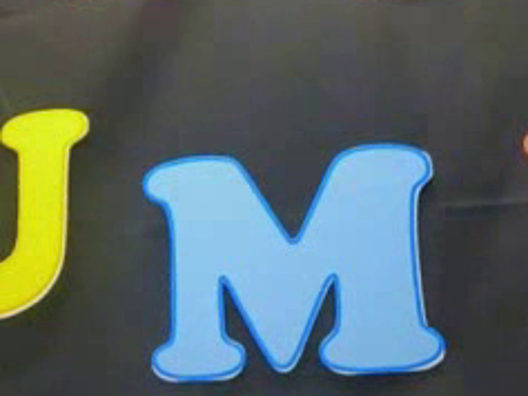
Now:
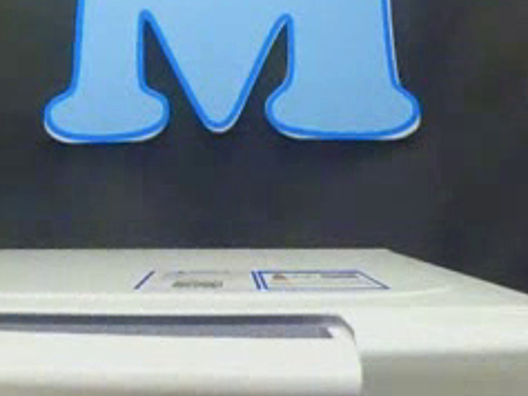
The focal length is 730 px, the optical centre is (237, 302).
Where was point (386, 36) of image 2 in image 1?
[416, 284]
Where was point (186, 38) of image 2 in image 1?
[255, 298]
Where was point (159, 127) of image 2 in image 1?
[238, 370]
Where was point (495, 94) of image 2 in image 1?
[511, 320]
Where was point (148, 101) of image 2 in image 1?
[229, 349]
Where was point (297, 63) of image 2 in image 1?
[343, 314]
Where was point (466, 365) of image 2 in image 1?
out of view
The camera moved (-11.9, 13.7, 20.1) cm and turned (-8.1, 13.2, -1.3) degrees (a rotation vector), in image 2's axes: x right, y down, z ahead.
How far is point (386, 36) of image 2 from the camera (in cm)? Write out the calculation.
Same point in image 1: (416, 284)
Lens distortion: too large to triangulate
Depth: about 59.9 cm
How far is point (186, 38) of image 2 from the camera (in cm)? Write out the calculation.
Same point in image 1: (255, 298)
Lens distortion: too large to triangulate
Depth: about 59.3 cm
